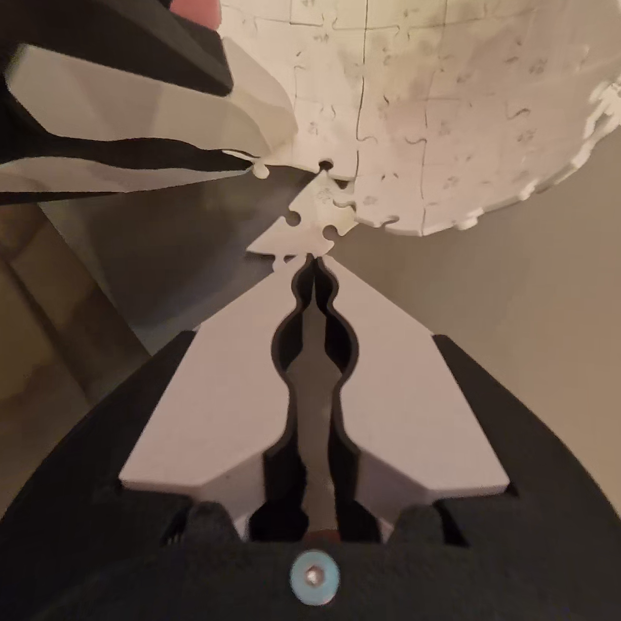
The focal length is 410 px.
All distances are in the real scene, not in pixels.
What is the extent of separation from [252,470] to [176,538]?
0.01 meters

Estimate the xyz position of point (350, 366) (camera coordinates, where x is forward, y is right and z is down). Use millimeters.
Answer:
(94, 9, 13)

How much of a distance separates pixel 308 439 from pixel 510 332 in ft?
0.28

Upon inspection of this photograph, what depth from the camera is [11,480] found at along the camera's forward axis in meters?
0.16

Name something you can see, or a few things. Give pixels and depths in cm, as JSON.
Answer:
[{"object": "grey table", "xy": [564, 363], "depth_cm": 15.4}, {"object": "half-built puzzle ball", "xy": [432, 22], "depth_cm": 13.3}]

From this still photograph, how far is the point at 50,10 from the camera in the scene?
58 mm

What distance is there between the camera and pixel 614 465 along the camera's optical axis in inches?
6.08

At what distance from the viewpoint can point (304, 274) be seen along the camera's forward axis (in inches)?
4.77

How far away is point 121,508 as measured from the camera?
0.203 ft

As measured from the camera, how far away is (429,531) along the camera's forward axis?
0.06m

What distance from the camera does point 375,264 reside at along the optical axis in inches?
6.08

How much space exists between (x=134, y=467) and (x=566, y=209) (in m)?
0.17

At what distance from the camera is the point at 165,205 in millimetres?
155

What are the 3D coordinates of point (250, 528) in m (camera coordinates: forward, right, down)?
(0.158, -0.023, 0.082)
